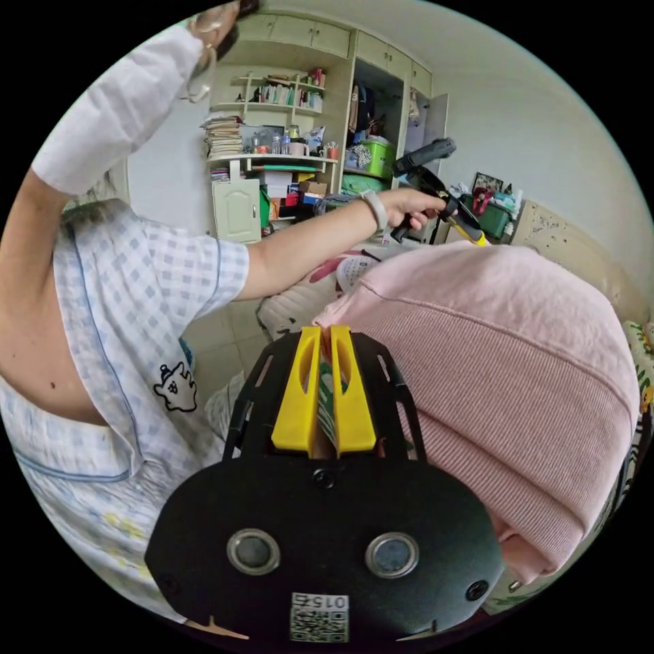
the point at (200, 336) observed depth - 0.80 metres
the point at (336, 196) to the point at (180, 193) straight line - 1.70 metres
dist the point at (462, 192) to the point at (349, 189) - 1.27 metres
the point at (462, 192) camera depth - 1.44 metres
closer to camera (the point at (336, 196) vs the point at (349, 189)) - The point at (336, 196)
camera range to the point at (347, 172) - 1.75 metres
